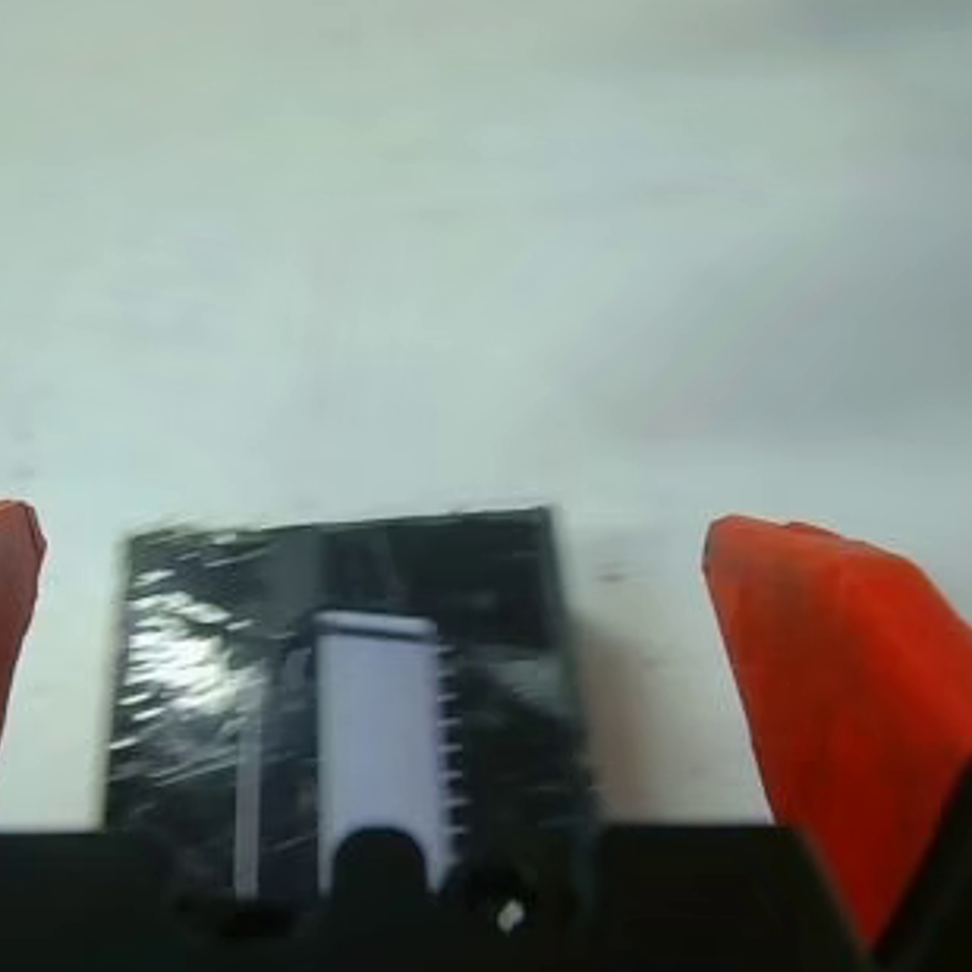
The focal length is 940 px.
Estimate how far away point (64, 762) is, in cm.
13.0
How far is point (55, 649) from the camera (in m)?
0.138
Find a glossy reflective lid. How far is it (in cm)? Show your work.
Position in the image: (341, 655)
Edge pixels: (115, 727), (576, 698)
Span in pixels = √((576 − 115)² + (727 − 698)²) = 462 px
Physical span ≈ 5.3 cm
Distance = focal length × physical span ÷ span in pixels = 940 × 5.3 ÷ 462 = 10.8 cm
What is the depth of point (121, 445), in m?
0.153
